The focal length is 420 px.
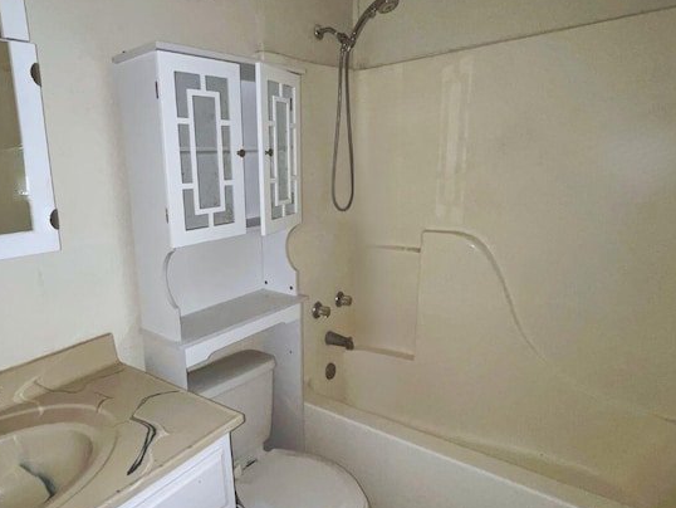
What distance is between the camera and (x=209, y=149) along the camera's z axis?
3.82 feet

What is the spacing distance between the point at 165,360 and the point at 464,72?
157 cm

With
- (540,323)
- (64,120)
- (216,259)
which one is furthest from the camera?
(540,323)

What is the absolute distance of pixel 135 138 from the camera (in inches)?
43.4

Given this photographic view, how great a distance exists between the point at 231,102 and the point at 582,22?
127 centimetres

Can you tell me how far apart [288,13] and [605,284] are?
1.57 meters

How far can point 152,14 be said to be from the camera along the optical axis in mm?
1207

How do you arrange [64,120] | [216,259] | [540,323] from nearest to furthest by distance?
[64,120] → [216,259] → [540,323]

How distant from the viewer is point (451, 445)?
1373 mm

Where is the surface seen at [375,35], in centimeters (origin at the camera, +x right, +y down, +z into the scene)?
(16, -99, 195)

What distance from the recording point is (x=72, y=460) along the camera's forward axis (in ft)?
2.92

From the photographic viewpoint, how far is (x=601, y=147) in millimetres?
1576

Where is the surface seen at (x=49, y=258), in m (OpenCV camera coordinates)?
(-0.75, 0.01, 1.05)

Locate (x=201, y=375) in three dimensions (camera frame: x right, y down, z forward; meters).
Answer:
(-0.46, 0.41, 1.38)

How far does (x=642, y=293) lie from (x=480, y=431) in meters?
0.86

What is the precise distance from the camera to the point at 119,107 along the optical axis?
114 cm

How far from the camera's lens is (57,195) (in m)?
1.05

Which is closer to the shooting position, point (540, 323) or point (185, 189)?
point (185, 189)

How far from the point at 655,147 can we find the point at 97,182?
1.78 m

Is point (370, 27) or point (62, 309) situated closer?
point (62, 309)

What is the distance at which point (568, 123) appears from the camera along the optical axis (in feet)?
5.30

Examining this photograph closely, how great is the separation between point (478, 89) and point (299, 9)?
0.78 meters

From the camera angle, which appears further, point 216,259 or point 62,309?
point 216,259
